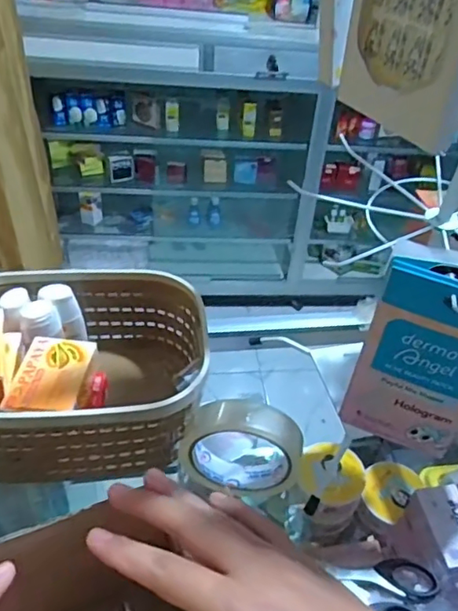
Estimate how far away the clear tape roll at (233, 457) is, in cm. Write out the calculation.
Edges: (178, 449), (303, 449)
Physical size ~ 10.0 cm
Size in the image = 303 - 178 = 125 px
Focal length ~ 550 px
Distance from the camera = focal length * physical size / size in the image = 550 * 10.0 / 125 = 44.0 cm
